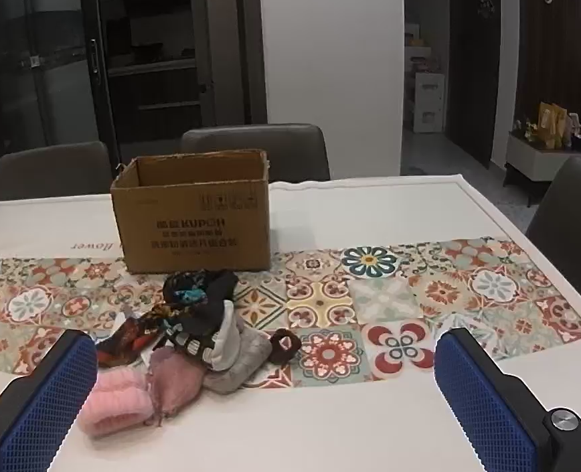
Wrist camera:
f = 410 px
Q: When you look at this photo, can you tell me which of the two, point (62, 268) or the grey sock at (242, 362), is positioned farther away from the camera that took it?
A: Point (62, 268) lies farther out.
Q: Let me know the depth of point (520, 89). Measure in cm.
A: Estimated at 236.7 cm.
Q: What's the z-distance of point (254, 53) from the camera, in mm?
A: It's about 1546 mm away.
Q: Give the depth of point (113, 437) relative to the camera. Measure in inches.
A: I'd estimate 14.6 in.
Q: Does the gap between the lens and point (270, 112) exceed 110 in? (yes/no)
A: no
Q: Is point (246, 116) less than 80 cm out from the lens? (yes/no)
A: no
